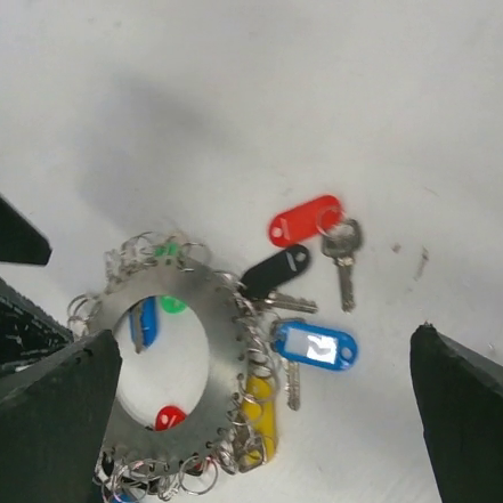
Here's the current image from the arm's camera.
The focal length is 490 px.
To close the horizontal gap between the red tag at [171, 415] and the gripper by moving only the red tag at [171, 415], should it be shifted right or left?
Right
From the viewpoint of someone facing the lens, which side is the red tag at [171, 415] on when compared to the red key at [315, 216], left or right?
Right
Sweeping sideways from the photo's centre, which direction gets you to the silver key at [342, 242] before you hit the edge, left or right?
Right
Which half of the picture would contain the silver key at [342, 242], left or right, after a flip that keeps the top and bottom edges where they are?
Left
